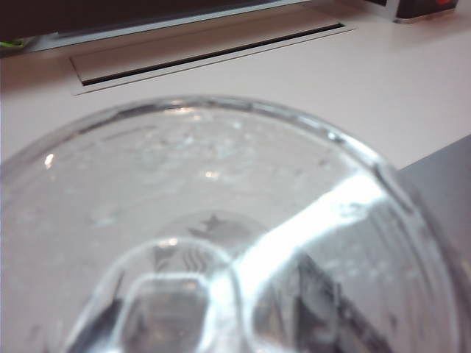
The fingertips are 0.074 m off the table.
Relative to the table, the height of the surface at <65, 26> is 0.024 m.
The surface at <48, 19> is 0.037 m above the table.
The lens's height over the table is 0.166 m.
